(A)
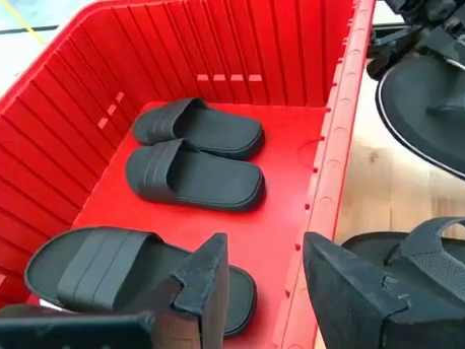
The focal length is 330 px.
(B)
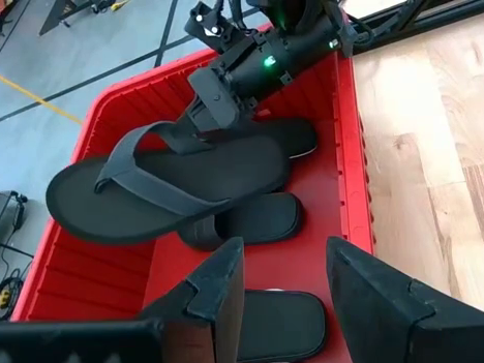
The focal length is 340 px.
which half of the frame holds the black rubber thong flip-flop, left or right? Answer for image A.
right
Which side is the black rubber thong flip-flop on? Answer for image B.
left
